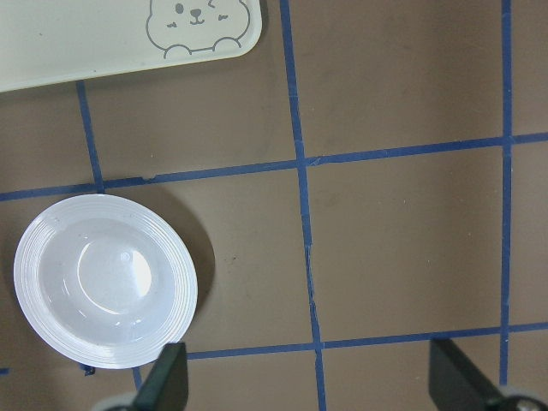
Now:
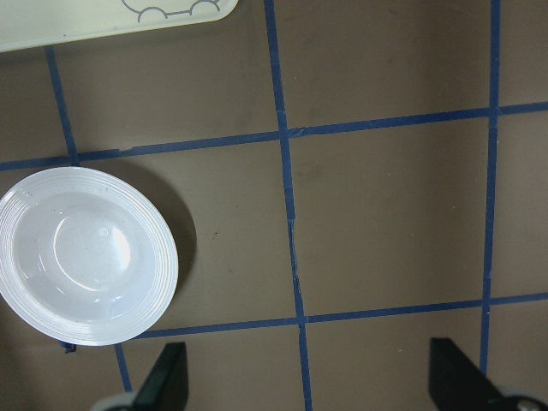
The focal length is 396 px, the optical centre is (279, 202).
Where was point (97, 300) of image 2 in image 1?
[117, 324]
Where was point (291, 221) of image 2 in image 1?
[308, 247]
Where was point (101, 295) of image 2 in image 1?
[121, 319]
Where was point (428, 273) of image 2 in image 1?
[445, 300]
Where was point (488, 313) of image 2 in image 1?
[506, 341]
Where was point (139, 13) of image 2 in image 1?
[165, 50]
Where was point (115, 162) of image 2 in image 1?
[138, 189]
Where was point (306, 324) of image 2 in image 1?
[323, 350]
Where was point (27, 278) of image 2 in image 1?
[51, 301]
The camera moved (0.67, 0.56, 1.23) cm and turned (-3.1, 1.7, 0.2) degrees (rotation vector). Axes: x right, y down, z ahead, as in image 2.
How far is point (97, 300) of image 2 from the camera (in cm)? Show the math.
Match in image 1: (117, 324)
Lens distortion: small
Without the rotation = (117, 324) rotated by (3.1, -1.7, -0.2) degrees = (106, 303)
Parallax in x = 106 − 97 = 9 px, too small to triangulate
Depth by eye ≈ 49.5 cm
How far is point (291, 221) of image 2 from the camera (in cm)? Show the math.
Match in image 1: (308, 247)
Lens distortion: small
Without the rotation = (308, 247) rotated by (3.1, -1.7, -0.2) degrees = (296, 225)
Parallax in x = 296 − 291 = 5 px, too small to triangulate
Depth by eye ≈ 48.0 cm
